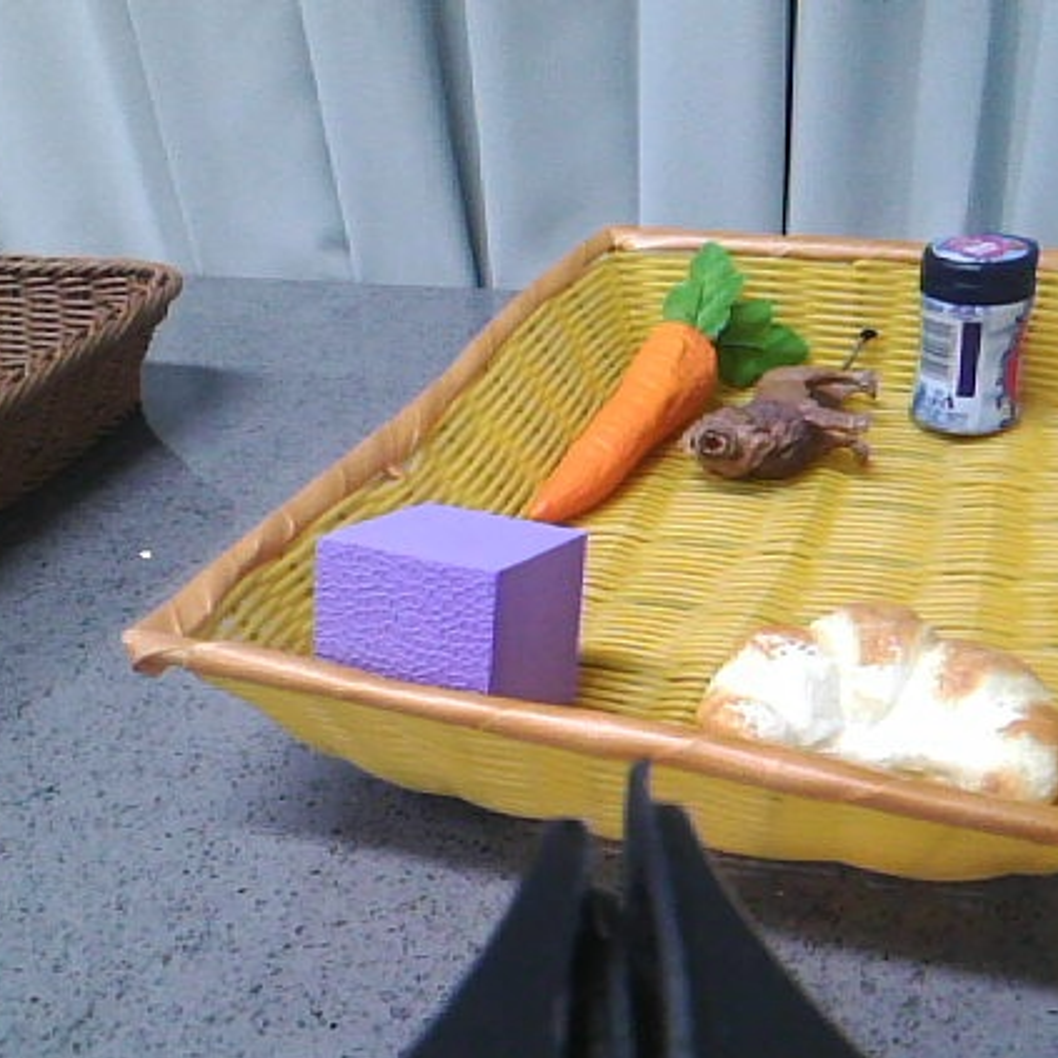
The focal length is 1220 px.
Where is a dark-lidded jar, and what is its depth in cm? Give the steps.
Location: (979, 276)
Opposite edges: (958, 435), (983, 234)
Size in the image = sqrt((983 - 958)^2 + (435 - 234)^2) = 203 px
Actual size ≈ 8.6 cm
Depth = focal length * actual size / size in the image = 1220 * 8.6 / 203 = 51.7 cm
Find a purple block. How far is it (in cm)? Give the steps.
Location: (433, 594)
Opposite edges: (317, 576), (579, 616)
Size in the image = sqrt((579 - 317)^2 + (616 - 576)^2) = 265 px
Actual size ≈ 7.9 cm
Depth = focal length * actual size / size in the image = 1220 * 7.9 / 265 = 36.4 cm
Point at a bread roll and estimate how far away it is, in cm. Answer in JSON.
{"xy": [866, 686], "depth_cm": 33.3}
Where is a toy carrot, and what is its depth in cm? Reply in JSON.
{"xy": [716, 336], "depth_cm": 57.7}
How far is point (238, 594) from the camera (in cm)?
36.8
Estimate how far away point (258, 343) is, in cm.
74.7
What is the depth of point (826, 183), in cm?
69.1
